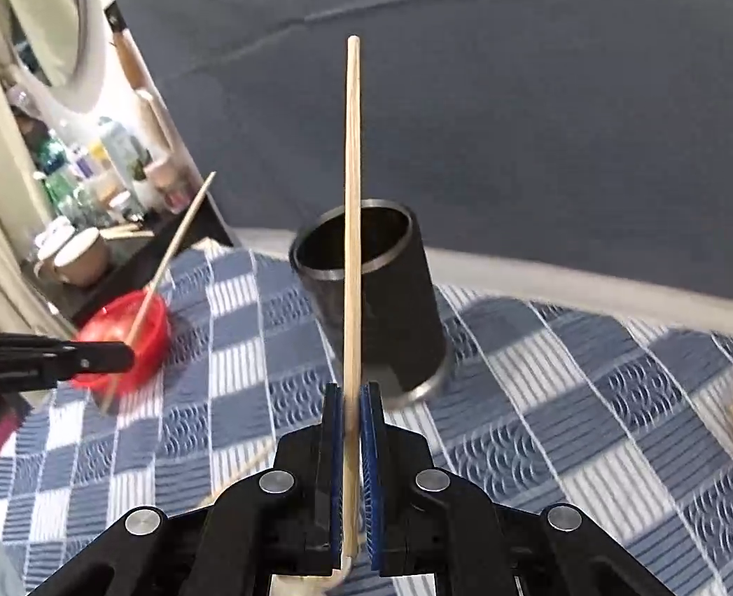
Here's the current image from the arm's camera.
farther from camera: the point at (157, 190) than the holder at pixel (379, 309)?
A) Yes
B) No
A) Yes
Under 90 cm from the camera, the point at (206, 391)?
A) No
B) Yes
B) Yes
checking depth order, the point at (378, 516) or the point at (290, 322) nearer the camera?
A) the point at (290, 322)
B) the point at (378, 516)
B) the point at (378, 516)
